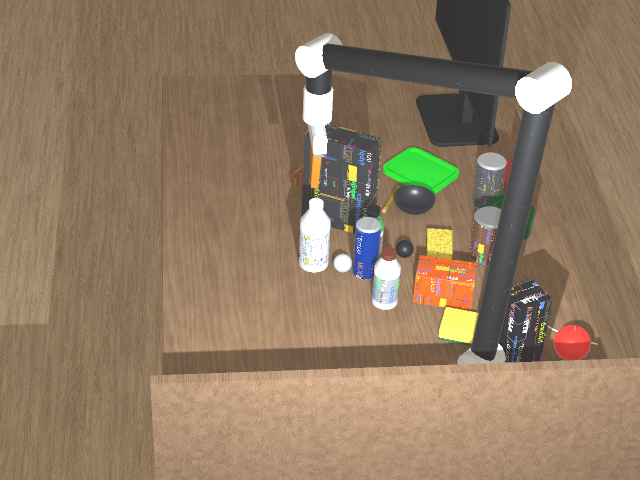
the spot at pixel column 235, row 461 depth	2.38 m
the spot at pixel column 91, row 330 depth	3.79 m
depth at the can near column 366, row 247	2.86 m
